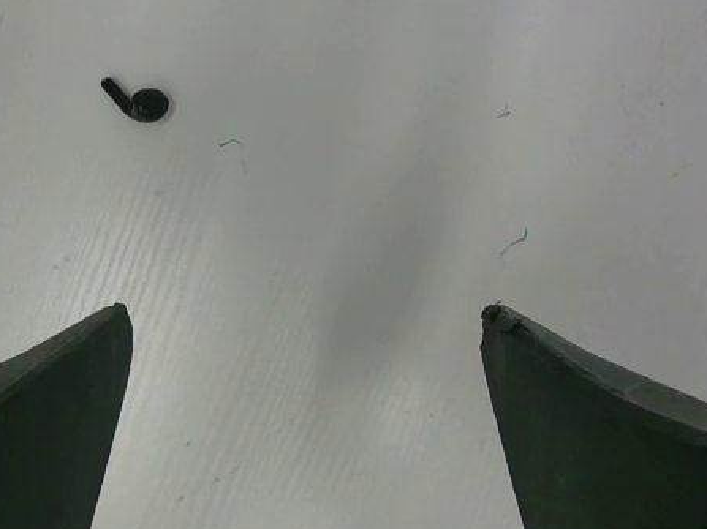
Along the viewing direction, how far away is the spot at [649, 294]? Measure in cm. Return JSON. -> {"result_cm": 28.3}
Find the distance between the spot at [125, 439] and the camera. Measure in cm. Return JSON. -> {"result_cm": 27.2}
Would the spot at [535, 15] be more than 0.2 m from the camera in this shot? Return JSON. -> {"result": true}
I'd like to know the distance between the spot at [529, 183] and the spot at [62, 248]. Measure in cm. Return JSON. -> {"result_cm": 21.3}
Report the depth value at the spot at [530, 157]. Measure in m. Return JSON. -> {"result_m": 0.282}
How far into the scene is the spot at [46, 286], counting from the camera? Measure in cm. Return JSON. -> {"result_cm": 27.1}
